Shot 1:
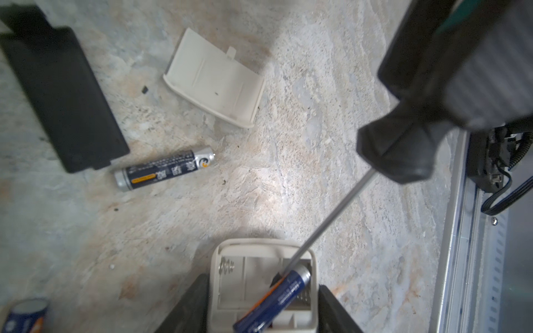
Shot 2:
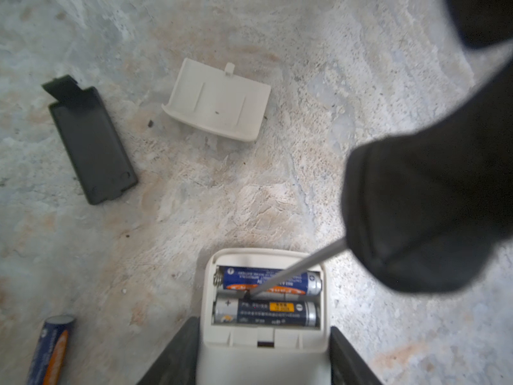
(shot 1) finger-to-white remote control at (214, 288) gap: 0.9in.
